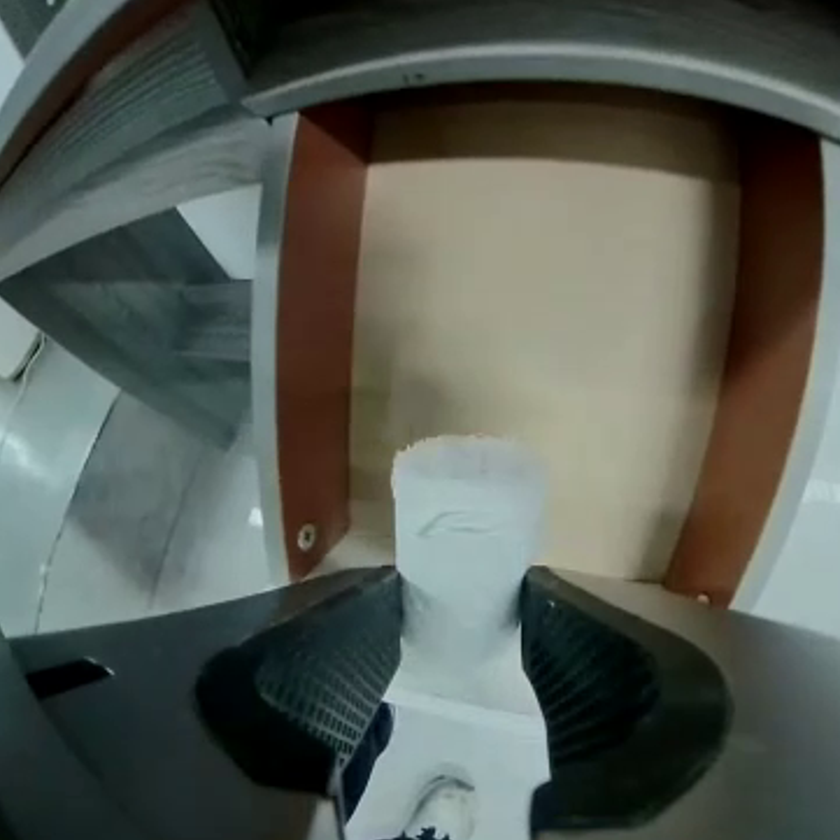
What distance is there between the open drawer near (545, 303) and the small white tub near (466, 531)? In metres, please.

0.097 metres

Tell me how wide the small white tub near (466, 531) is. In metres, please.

0.040 metres

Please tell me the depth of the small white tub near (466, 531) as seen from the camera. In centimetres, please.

8.8 centimetres

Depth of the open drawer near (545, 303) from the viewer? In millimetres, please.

143 millimetres

